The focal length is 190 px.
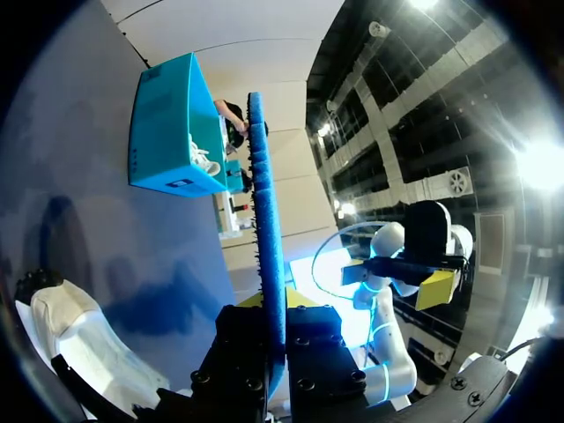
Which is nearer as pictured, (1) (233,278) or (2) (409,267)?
(2) (409,267)

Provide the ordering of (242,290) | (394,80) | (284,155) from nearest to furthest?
(242,290) < (284,155) < (394,80)

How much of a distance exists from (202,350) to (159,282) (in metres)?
0.245

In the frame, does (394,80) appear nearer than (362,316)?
No

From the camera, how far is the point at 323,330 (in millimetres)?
67

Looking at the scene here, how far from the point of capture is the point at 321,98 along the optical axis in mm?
5672

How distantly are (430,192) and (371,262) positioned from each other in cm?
463.1

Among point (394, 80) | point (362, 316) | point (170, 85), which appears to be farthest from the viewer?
point (394, 80)

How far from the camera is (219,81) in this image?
5.585 ft

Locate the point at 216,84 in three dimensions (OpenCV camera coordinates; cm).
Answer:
(-76.5, -157.9, 172.9)

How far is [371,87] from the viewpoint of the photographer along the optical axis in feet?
12.563

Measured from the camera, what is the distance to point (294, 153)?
259.6 cm

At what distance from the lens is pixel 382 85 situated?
3490 mm

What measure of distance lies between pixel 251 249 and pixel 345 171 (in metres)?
5.138

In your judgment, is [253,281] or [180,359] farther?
[253,281]

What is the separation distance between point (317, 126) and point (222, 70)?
5.975 metres

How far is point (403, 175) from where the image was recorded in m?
3.988

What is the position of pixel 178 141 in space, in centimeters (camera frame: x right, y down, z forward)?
(-17.6, -12.9, 27.0)

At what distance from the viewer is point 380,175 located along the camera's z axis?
4.788 meters

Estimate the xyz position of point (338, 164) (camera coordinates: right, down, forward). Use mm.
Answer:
(2105, -1855, 6299)

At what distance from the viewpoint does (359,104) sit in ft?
15.080

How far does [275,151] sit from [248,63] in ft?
4.321

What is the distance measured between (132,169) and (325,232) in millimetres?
2214
